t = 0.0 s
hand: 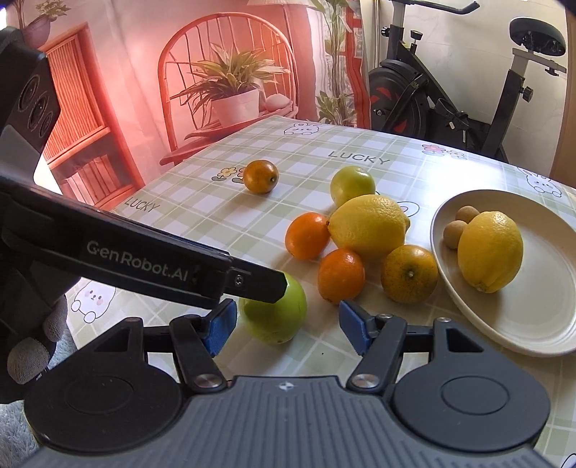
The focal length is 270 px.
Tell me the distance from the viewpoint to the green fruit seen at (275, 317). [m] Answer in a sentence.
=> It's roughly 0.153 m from the lens.
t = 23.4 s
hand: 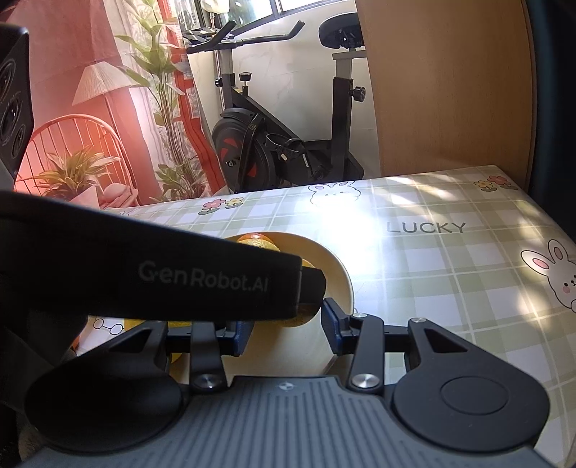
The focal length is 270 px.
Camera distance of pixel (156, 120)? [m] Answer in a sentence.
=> Its depth is about 0.835 m.
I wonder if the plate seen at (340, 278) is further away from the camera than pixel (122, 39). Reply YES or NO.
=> NO.
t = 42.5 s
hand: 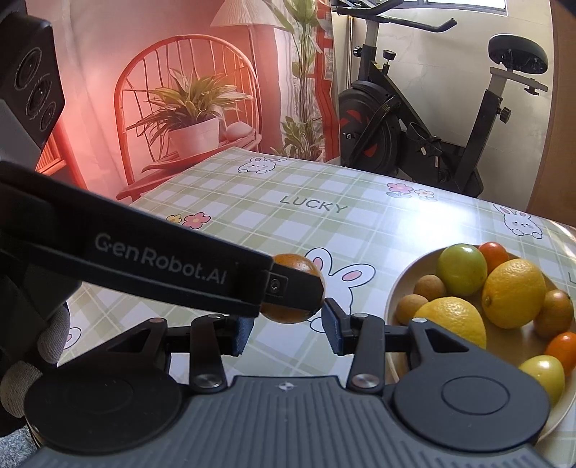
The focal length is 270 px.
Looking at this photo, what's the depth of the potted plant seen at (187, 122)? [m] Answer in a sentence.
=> That's 0.595 m.
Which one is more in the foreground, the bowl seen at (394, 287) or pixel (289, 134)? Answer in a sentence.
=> It's the bowl seen at (394, 287).
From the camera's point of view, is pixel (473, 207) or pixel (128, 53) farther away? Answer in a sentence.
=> The more distant is pixel (128, 53).
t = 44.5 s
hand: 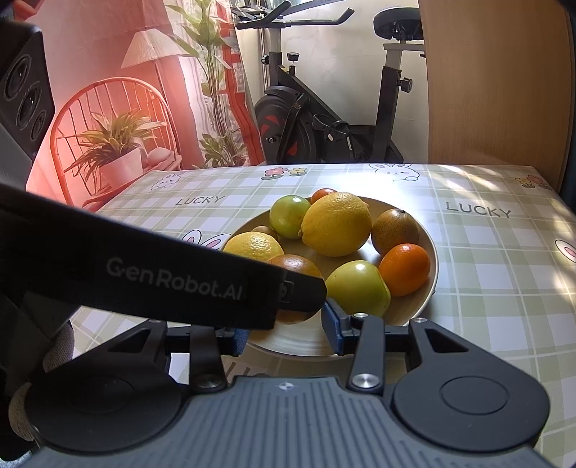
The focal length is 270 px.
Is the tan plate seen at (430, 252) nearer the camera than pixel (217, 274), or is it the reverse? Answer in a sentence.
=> Pixel (217, 274) is closer to the camera.
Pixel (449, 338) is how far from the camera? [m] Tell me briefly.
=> Looks like 0.070 m.
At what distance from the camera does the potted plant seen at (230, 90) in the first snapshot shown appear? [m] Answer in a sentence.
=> Its depth is about 0.621 m.
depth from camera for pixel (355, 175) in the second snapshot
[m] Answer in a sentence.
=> That's 0.967 m.
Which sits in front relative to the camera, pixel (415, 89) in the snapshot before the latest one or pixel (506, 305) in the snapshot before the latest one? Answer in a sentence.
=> It looks like pixel (506, 305) in the snapshot before the latest one is nearer.
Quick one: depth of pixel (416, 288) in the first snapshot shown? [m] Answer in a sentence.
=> Its depth is about 0.156 m.
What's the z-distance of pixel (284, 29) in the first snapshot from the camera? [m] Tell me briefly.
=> 0.606 m from the camera.
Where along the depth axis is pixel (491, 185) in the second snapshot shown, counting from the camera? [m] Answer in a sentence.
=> I'd say 0.291 m.
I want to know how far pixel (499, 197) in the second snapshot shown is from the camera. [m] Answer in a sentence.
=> Pixel (499, 197) in the second snapshot shown sits about 0.264 m away.
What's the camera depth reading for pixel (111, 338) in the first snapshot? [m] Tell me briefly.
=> Around 0.068 m.
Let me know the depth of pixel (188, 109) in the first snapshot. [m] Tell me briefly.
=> 0.592 m, roughly.
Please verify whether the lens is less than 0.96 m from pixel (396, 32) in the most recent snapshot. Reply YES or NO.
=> YES.
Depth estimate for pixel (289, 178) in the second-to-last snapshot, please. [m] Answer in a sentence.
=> Its depth is about 0.423 m.
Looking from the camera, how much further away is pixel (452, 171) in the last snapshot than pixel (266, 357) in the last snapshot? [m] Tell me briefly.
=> Approximately 0.168 m.
